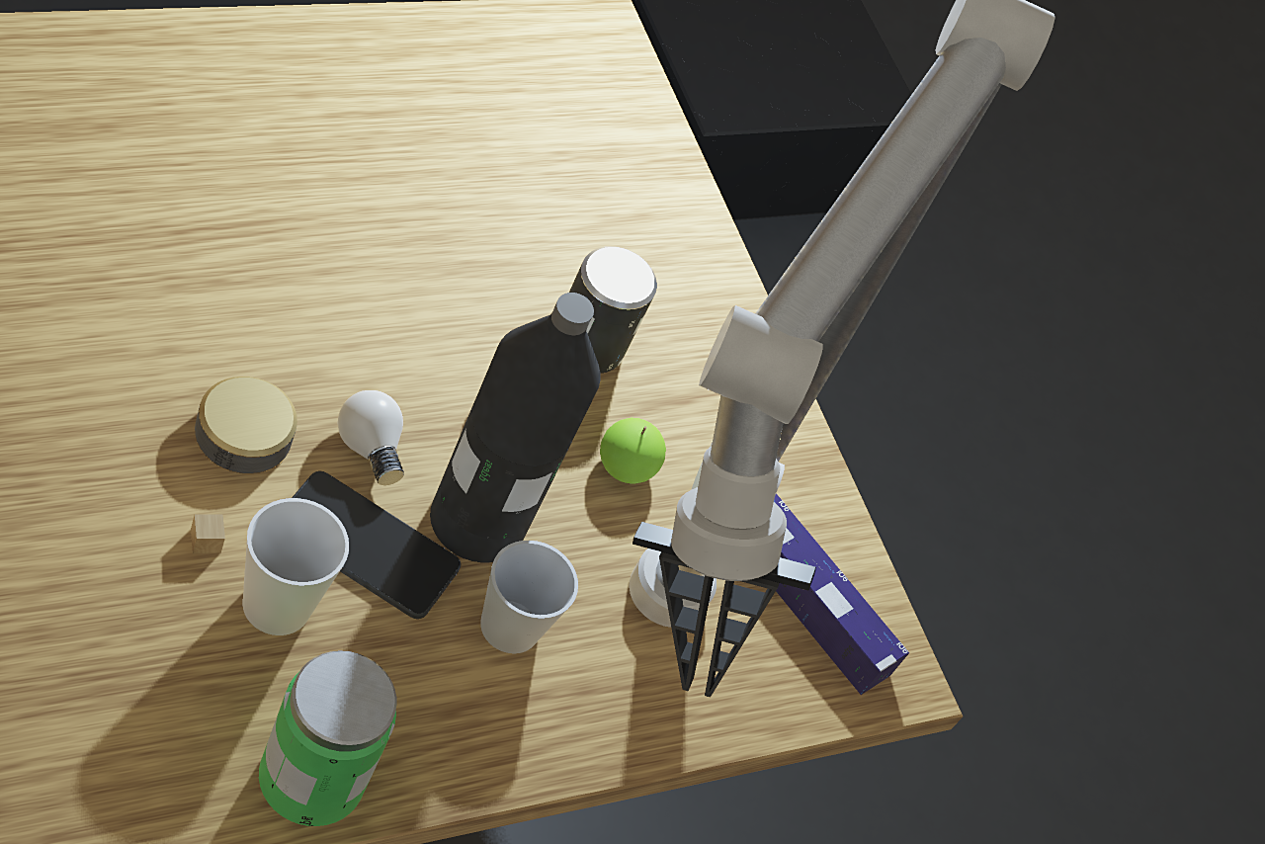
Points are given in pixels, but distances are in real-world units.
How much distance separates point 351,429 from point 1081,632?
1696 millimetres

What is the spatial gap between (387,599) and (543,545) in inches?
5.57

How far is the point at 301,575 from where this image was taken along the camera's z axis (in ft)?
5.67

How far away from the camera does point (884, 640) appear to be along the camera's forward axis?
1.84 m

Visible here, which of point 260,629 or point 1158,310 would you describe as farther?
point 1158,310

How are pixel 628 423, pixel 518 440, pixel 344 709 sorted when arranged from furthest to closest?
pixel 628 423, pixel 518 440, pixel 344 709

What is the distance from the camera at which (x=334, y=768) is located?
1.53 meters

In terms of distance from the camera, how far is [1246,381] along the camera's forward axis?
362.1 centimetres

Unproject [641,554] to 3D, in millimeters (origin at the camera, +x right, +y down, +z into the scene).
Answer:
(9, 121, 1868)

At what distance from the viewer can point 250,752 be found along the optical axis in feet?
5.38

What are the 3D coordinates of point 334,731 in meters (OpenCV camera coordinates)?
(-0.219, 0.228, 1.513)

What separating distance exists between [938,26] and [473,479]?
2.46 meters

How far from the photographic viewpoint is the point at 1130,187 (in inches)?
150.87

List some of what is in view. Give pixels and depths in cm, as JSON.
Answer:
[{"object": "jar", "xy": [327, 738], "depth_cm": 150.9}, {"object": "bottle", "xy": [517, 432], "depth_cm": 165.9}]

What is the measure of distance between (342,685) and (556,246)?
0.65 meters

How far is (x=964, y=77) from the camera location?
135.2 cm

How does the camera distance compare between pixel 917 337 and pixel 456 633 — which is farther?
pixel 917 337

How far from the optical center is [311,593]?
164.4cm
